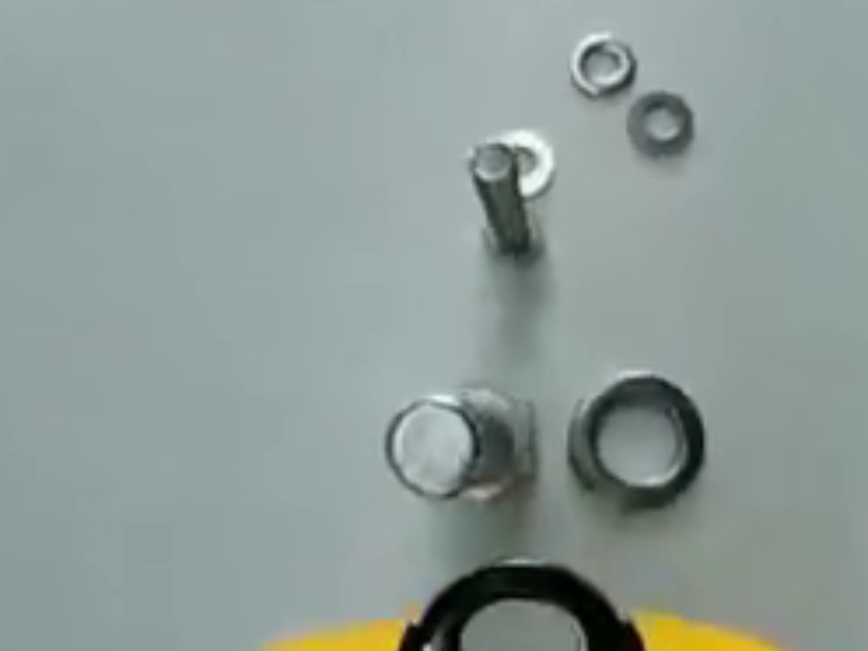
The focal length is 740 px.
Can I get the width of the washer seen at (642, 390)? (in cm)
3.5 centimeters.
